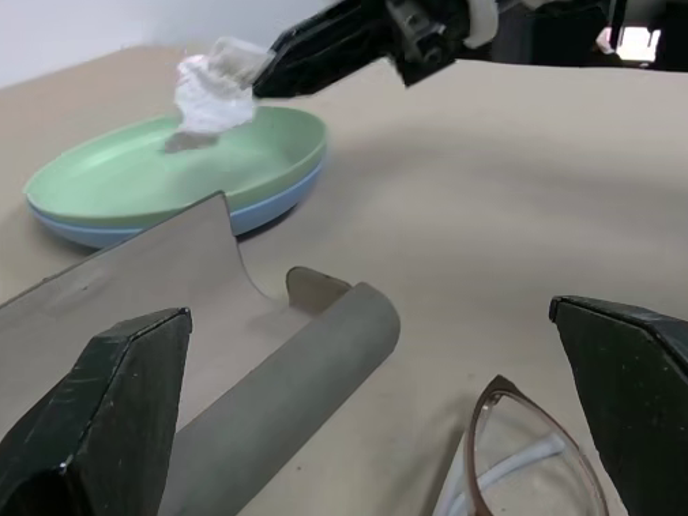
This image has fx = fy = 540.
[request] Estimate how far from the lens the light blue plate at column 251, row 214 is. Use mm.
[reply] approximately 282 mm
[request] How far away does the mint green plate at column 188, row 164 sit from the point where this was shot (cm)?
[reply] approximately 39.6 cm
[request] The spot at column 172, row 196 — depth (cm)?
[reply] approximately 35.2 cm
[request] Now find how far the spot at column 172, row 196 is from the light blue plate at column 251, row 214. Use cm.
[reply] approximately 9.8 cm
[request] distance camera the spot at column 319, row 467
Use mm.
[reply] approximately 171 mm
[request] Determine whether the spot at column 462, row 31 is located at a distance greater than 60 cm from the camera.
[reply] no
